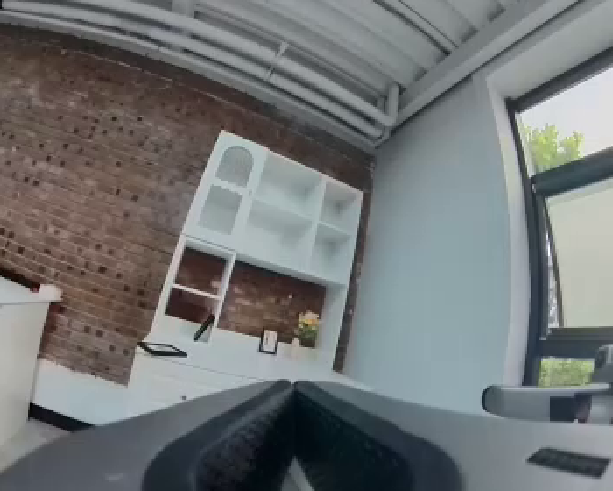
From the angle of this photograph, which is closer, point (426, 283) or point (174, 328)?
point (174, 328)

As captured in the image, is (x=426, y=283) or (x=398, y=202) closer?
(x=426, y=283)

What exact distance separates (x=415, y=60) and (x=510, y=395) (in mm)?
2227

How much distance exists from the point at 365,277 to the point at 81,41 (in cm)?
286.1

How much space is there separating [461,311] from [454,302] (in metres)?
0.065

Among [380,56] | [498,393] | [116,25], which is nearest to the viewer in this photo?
[498,393]

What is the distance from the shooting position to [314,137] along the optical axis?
2066 millimetres

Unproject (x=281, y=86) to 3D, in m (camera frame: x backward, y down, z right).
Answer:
(-1.687, -1.116, -0.167)

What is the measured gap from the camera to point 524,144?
133.6 centimetres

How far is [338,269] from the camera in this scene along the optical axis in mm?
1663

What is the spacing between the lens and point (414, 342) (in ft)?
4.704

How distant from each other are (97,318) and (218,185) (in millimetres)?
1003

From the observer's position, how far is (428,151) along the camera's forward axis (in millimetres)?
1780

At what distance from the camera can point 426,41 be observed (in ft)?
5.048

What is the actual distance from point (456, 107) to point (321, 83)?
96.9 centimetres

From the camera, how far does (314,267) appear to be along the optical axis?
1.740 m

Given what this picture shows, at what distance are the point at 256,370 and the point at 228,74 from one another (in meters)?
1.885

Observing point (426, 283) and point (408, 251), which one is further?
point (408, 251)

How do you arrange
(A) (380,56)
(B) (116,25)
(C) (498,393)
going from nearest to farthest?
(C) (498,393)
(B) (116,25)
(A) (380,56)

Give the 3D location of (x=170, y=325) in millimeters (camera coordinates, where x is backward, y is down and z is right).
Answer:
(-1281, 431, -724)

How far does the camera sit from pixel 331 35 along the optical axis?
5.295 feet

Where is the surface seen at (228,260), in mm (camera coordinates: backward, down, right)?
(-1408, 82, -427)

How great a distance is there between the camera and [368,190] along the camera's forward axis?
7.287 ft
